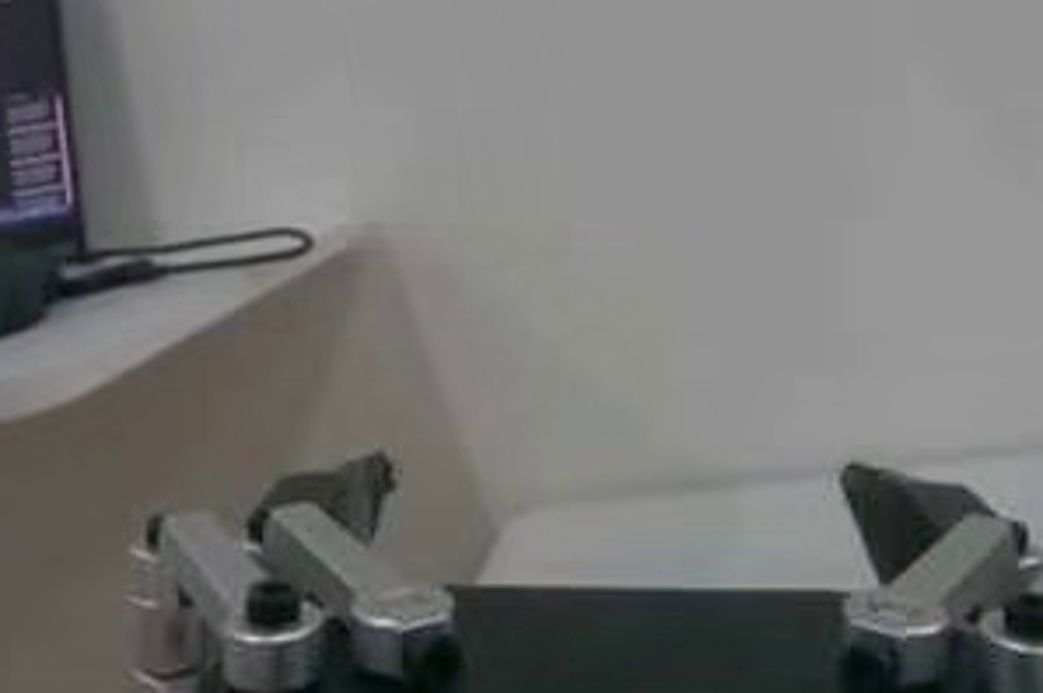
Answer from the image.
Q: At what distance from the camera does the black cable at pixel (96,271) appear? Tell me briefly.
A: About 60.5 centimeters.
